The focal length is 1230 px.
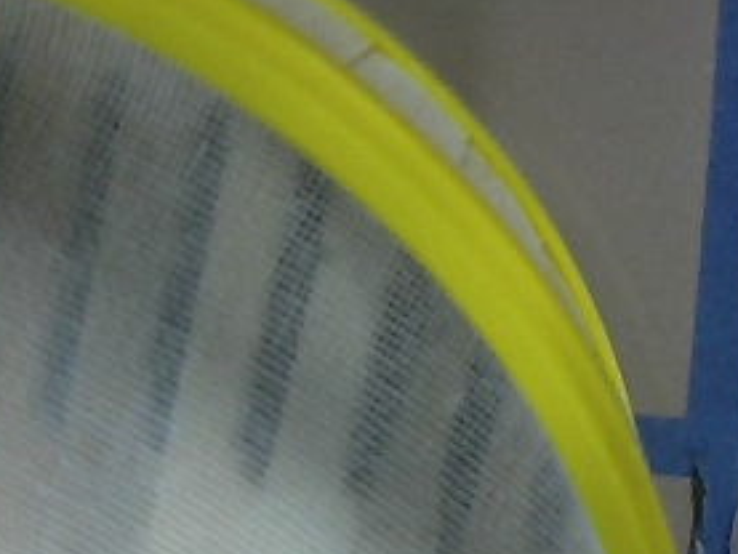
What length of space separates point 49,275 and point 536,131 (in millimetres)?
71

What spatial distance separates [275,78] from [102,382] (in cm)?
6.6

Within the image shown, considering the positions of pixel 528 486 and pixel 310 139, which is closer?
pixel 310 139

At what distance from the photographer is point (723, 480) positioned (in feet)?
0.627

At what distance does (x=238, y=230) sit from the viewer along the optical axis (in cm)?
16.5

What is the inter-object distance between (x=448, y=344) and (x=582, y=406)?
31mm

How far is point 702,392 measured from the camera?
188mm

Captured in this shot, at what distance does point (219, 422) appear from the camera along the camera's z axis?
0.572ft

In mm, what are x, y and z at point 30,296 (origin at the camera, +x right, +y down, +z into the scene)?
(-45, 2, 175)

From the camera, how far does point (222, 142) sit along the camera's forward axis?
0.161m

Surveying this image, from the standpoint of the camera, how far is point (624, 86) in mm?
178

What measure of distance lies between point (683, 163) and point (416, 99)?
4.6 centimetres

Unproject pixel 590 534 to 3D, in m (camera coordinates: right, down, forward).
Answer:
(0.028, 0.033, 0.158)

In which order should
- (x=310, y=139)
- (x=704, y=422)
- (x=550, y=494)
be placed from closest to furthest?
(x=310, y=139) < (x=550, y=494) < (x=704, y=422)

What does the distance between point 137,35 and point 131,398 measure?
64mm

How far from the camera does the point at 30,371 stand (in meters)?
0.178

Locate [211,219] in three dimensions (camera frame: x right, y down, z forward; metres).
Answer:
(-0.020, -0.008, 0.166)

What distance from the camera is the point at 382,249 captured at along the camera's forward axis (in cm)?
16.0

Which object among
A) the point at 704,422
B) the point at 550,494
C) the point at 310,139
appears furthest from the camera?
the point at 704,422

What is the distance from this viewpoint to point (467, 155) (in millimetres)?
154

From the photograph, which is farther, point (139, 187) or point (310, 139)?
point (139, 187)

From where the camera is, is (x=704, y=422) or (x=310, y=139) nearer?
(x=310, y=139)

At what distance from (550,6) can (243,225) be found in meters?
0.055
